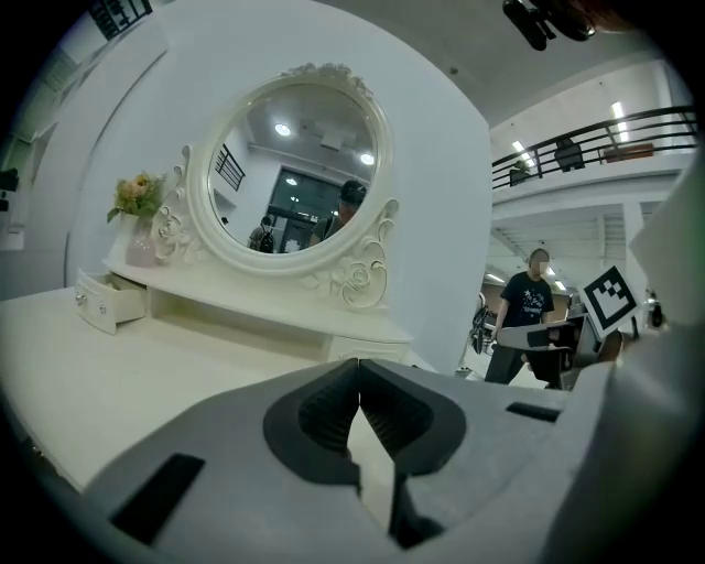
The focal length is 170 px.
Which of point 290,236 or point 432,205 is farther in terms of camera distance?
point 432,205

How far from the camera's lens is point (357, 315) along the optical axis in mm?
421

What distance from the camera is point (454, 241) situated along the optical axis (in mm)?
549

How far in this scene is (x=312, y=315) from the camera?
0.324 meters

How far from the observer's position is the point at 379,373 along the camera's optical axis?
0.274ft

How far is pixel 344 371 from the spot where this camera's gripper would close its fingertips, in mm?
26

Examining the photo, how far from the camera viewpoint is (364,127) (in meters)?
0.414

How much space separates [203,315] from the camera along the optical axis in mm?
295

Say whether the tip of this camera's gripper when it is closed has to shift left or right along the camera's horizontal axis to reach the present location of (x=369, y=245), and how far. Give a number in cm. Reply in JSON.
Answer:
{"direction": "right", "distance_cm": 3.1}

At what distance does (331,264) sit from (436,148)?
1.950ft

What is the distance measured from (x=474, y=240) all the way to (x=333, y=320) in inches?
25.03

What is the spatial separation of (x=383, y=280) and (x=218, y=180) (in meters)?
0.527

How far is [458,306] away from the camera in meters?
0.587

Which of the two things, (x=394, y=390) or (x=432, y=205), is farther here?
(x=432, y=205)

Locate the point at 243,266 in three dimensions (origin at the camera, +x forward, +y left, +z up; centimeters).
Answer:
(33.6, 25.0, 3.1)

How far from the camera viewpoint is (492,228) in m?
2.697

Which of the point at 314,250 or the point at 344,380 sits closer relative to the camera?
the point at 344,380

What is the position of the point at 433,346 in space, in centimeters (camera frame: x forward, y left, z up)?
(56.5, -29.6, -25.1)

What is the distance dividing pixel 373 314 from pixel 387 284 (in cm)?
8.9

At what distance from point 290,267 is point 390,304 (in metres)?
0.306

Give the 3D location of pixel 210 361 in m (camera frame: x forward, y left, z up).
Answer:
(0.202, 0.230, -0.132)

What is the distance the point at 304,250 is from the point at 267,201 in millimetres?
181

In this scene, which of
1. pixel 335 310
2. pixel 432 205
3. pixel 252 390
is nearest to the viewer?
pixel 252 390

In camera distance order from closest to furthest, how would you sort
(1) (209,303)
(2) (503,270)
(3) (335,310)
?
1. (1) (209,303)
2. (3) (335,310)
3. (2) (503,270)

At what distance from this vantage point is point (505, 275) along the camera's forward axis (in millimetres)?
3305

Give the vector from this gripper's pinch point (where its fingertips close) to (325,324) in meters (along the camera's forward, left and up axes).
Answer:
(0.185, 0.061, -0.028)

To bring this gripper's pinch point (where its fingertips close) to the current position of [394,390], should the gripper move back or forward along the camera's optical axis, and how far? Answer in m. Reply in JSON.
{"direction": "back", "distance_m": 0.039}
